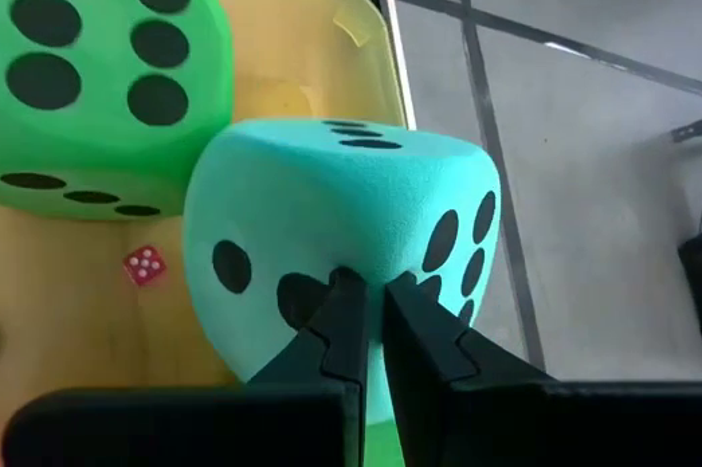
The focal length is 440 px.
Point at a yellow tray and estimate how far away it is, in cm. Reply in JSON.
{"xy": [18, 273], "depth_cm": 17.0}
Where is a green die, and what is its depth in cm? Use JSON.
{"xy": [81, 75], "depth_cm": 11.7}
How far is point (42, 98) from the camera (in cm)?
11.2
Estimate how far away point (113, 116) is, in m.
0.120
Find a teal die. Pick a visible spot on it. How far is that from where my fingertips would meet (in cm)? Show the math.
Where the fingertips would meet: at (384, 299), depth ≈ 10.9 cm
Teal die: at (320, 196), depth ≈ 10.1 cm
Ahead = object depth - fingertip depth = 10.1 - 10.9 = -0.8 cm
Right of the fingertips ≈ -1.5 cm
Down from the fingertips ≈ -2.5 cm
Total distance = √(ahead² + right² + down²) = √((-0.8)² + (-1.5)² + (-2.5)²) = 3.0 cm
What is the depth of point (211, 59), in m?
0.136
